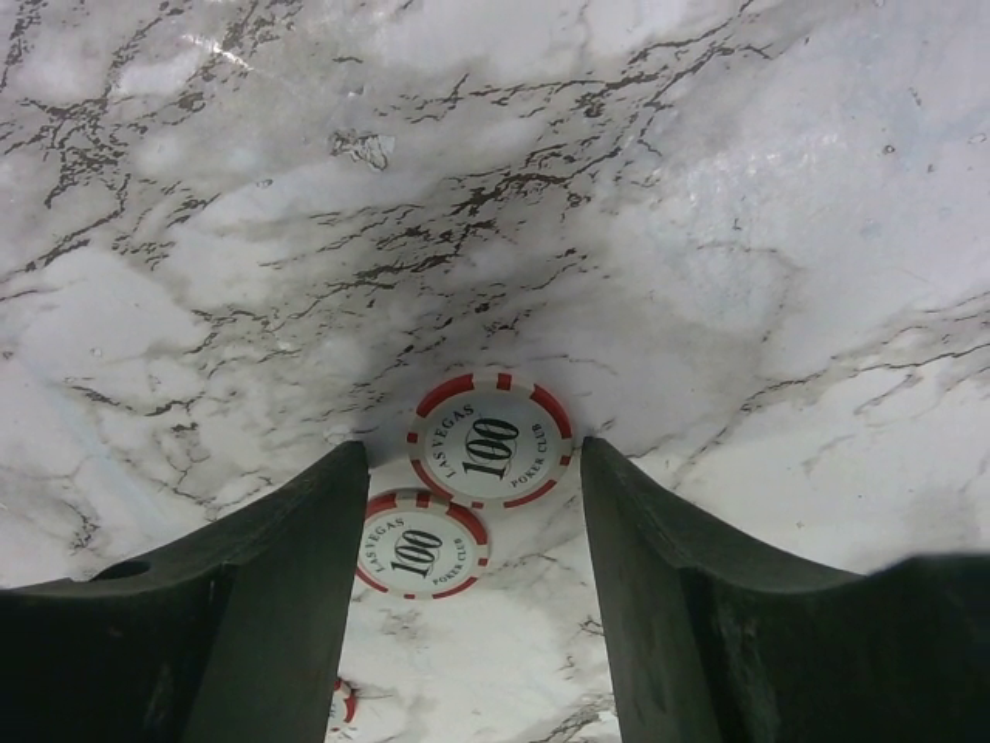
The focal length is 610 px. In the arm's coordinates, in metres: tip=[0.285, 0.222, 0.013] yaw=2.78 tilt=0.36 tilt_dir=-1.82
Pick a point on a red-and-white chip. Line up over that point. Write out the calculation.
Red-and-white chip: at (489, 440)
Going straight down, the gripper lands at: (475, 448)
Offset right in the picture ≈ 0.003 m
Offset up in the picture ≈ 0.002 m
Picture right, in the arm's axes = (cos(yaw), sin(yaw)) = (cos(2.78), sin(2.78)) = (-0.935, 0.354)
Picture up, in the arm's axes = (-sin(yaw), cos(yaw)) = (-0.354, -0.935)
Move = offset right × picture right + offset up × picture up = 0.003 × (-0.935, 0.354) + 0.002 × (-0.354, -0.935) = (-0.004, -0.001) m
Goal = tip + move = (0.285, 0.222) + (-0.004, -0.001) = (0.281, 0.221) m
Distance to move = √((-0.004)² + (-0.001)²) = 0.004 m
Already lined up (within 0.02 m)? 0.004 < 0.02, so yes
